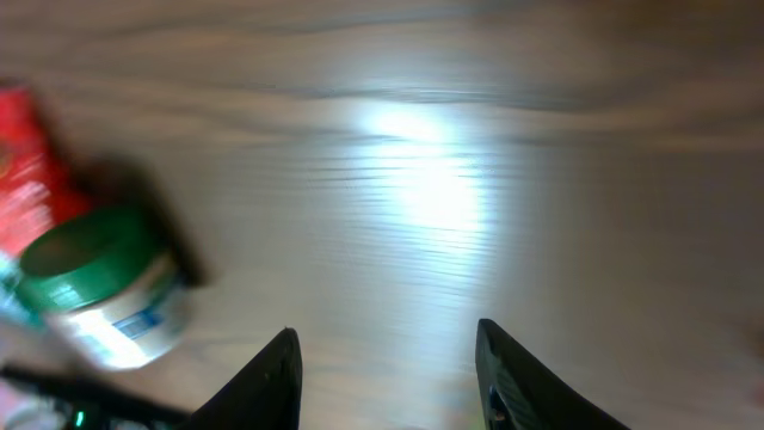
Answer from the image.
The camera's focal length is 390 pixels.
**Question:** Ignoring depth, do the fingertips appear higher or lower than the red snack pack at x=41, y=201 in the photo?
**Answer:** lower

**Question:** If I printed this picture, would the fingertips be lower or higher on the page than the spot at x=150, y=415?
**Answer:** higher

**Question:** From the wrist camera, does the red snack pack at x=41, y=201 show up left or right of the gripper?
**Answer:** left

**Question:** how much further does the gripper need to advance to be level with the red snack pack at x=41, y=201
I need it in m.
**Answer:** 0.137 m

